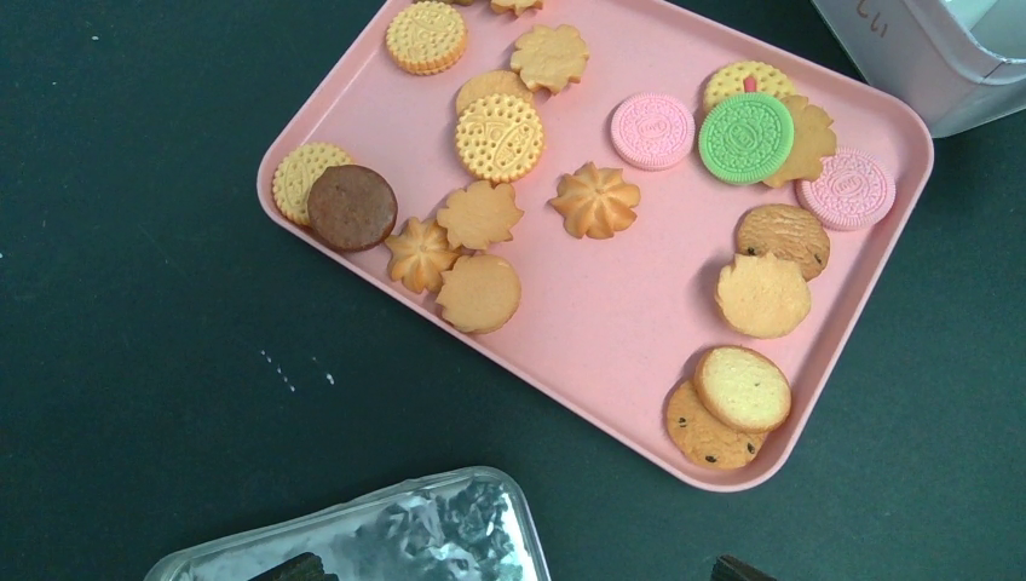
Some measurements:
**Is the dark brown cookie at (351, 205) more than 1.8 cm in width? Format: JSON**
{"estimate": true}

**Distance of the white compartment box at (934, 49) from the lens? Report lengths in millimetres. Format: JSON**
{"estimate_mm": 238}

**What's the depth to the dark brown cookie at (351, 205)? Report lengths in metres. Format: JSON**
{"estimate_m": 0.264}

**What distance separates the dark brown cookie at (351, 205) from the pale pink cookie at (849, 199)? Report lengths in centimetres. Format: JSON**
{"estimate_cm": 24.6}

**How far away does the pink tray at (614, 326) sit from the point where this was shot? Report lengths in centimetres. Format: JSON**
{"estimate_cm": 25.7}

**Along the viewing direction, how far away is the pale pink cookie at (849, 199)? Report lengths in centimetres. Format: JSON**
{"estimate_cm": 25.5}

